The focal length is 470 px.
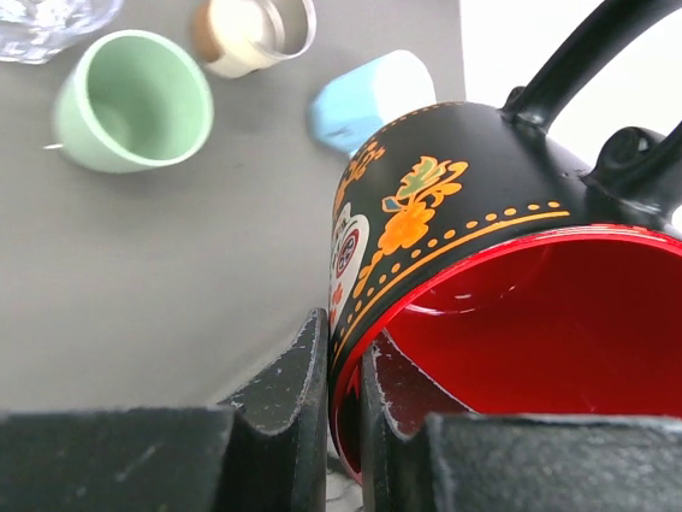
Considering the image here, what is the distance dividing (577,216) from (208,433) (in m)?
0.09

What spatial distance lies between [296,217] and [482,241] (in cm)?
40.2

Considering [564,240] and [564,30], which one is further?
[564,30]

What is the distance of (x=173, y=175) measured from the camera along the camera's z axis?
0.40 metres

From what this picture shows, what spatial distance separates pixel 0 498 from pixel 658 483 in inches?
1.72

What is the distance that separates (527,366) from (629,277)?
0.163ft

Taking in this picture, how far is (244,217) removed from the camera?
448 mm

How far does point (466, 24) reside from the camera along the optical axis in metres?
0.76

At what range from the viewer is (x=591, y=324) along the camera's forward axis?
160 millimetres

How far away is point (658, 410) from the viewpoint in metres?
0.13

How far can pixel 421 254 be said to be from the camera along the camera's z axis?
10.5cm

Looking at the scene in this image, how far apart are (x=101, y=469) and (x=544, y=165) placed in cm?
11.1

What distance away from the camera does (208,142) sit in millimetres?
424

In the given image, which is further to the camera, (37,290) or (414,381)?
(37,290)

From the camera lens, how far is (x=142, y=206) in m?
0.38

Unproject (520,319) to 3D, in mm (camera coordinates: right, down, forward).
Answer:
(71, 25, 183)

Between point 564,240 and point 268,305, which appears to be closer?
point 564,240

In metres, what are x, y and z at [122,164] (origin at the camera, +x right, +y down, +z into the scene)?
(-0.137, -0.057, 0.298)

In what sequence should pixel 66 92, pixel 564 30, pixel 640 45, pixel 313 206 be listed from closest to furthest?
1. pixel 66 92
2. pixel 313 206
3. pixel 640 45
4. pixel 564 30

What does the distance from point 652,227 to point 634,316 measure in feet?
0.20

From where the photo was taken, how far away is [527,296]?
186 mm

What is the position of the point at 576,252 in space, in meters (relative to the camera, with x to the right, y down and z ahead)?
(0.085, -0.001, 0.166)

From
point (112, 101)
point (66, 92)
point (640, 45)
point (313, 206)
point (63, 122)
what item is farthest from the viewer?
point (640, 45)
